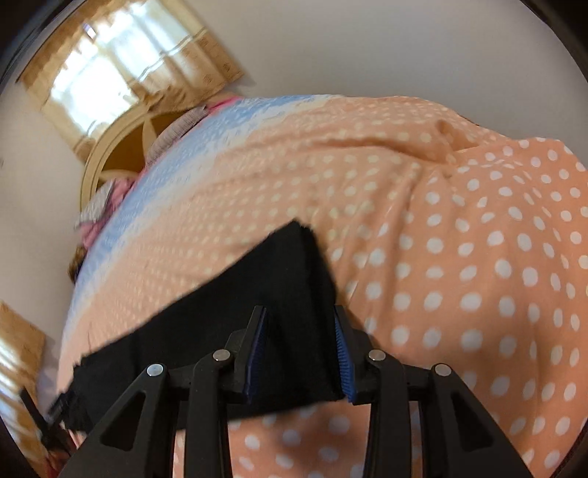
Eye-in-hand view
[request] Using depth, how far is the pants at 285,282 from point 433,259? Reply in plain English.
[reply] distance from the pants at 285,282 to point 433,259 is roughly 9 cm
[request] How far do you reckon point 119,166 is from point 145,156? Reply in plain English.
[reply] The actual distance between point 119,166 and point 145,156 is close to 26 cm.
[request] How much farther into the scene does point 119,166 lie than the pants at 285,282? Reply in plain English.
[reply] Depth-wise, point 119,166 exceeds the pants at 285,282 by 122 cm.
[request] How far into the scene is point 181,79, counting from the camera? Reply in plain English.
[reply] From where the picture was taken, point 181,79 is about 120 cm away.
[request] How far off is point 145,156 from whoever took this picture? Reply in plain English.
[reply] Point 145,156 sits 143 cm from the camera.
